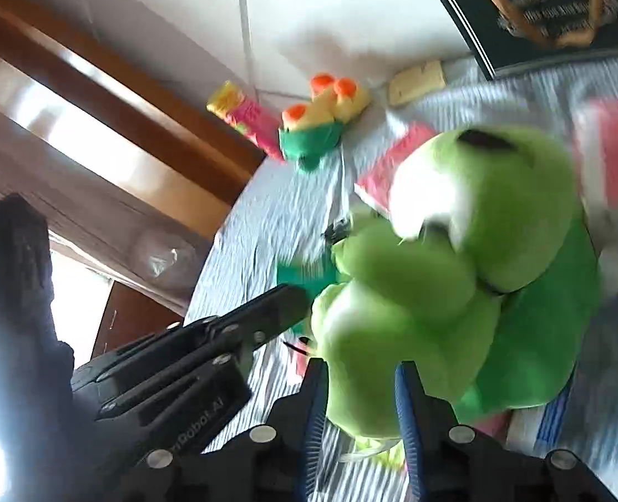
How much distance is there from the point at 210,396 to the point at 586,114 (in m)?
0.32

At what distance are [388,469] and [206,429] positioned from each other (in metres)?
0.23

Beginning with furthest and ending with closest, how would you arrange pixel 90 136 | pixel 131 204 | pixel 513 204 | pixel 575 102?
pixel 131 204 → pixel 90 136 → pixel 575 102 → pixel 513 204

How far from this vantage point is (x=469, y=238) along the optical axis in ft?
0.45

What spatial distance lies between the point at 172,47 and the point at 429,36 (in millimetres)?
537

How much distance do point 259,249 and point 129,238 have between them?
3.575ft

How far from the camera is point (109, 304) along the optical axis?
4.763ft

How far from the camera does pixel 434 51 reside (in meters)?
0.49

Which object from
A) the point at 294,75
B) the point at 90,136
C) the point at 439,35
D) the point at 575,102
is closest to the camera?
the point at 575,102

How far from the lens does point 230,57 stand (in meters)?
0.63

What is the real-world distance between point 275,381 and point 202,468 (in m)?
0.37

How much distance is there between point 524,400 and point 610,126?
0.21 meters

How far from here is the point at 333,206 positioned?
1.636 ft

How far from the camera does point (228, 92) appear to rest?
0.58 metres

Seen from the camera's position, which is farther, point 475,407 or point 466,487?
point 475,407

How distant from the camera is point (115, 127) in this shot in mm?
704

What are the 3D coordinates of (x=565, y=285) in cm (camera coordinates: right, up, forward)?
(14.1, -1.6, 15.0)

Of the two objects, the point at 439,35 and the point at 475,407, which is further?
the point at 439,35

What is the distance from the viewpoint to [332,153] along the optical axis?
579 millimetres

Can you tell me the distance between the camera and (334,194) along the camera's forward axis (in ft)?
1.68

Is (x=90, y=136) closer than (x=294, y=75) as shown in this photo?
No

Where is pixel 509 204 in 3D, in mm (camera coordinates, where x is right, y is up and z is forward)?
(89, 23, 133)

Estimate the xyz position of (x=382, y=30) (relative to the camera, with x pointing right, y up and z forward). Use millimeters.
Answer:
(110, 386, 493)
